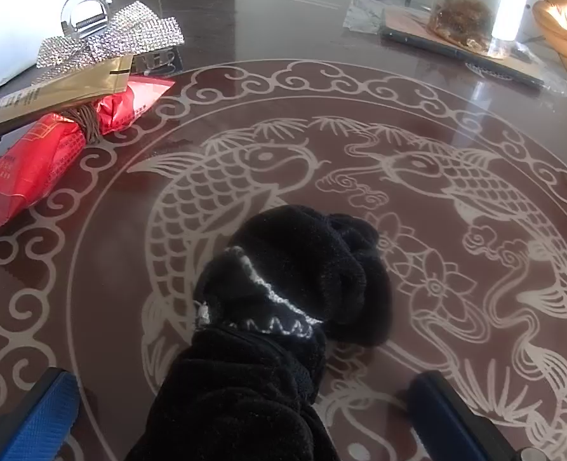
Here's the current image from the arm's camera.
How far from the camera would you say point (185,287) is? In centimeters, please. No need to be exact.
13 centimeters
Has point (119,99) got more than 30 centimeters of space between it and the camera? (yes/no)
No
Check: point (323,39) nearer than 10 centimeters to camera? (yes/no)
No
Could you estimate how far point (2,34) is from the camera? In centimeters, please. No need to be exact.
20 centimeters
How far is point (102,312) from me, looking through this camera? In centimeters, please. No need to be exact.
12 centimeters
